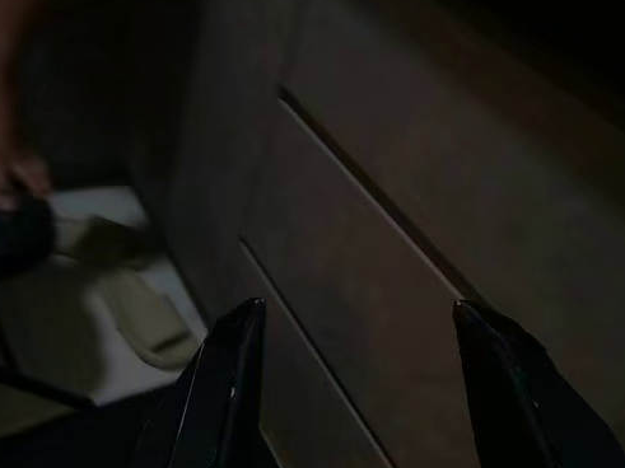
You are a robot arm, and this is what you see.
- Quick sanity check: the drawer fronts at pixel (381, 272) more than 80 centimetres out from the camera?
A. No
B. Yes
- A
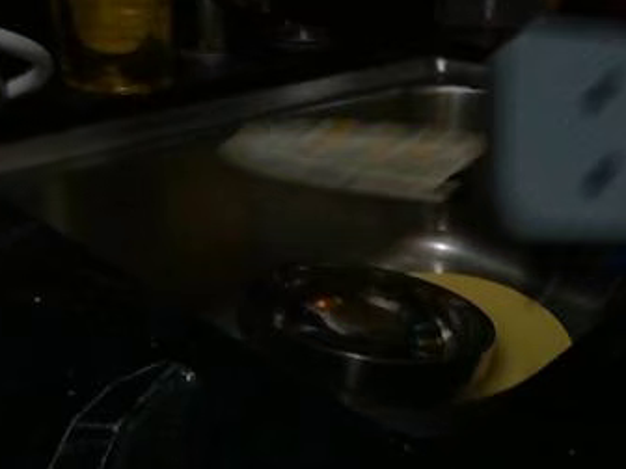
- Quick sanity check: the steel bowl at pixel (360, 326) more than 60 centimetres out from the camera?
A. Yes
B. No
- B
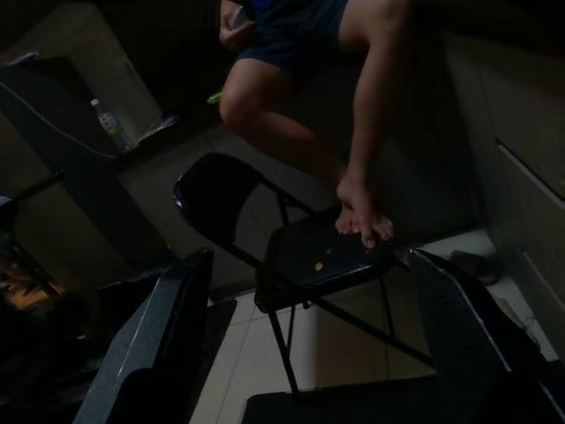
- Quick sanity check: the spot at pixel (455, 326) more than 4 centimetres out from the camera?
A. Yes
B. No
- A
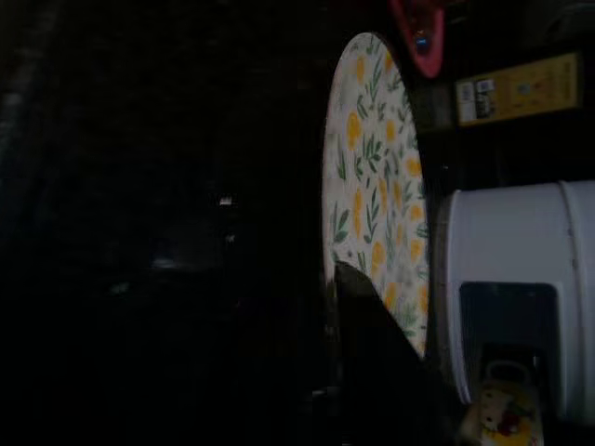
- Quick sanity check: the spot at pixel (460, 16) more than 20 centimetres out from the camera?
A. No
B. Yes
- B
